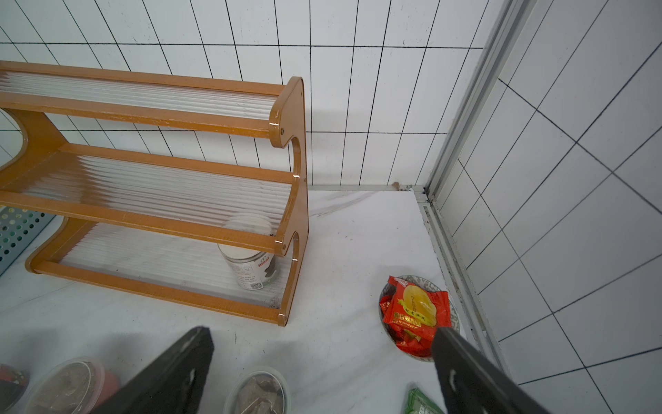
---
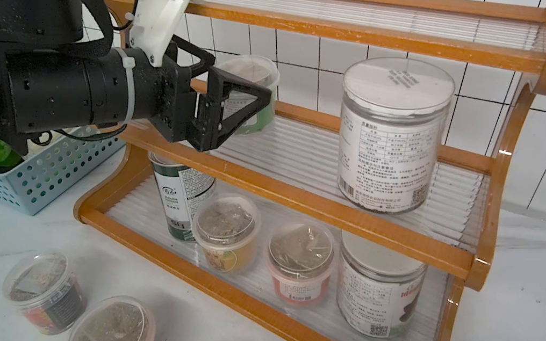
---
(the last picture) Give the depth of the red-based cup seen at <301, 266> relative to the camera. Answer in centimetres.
37.3
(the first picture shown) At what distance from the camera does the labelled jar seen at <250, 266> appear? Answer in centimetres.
35.5
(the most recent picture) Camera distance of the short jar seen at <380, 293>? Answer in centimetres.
33.3
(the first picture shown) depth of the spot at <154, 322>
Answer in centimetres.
39.1
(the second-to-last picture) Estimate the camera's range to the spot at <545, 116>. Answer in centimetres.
33.4
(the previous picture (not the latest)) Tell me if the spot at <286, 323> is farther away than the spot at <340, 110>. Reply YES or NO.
NO
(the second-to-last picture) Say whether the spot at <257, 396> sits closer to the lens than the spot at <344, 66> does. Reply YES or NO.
YES
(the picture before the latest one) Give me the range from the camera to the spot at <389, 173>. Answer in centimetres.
61.3
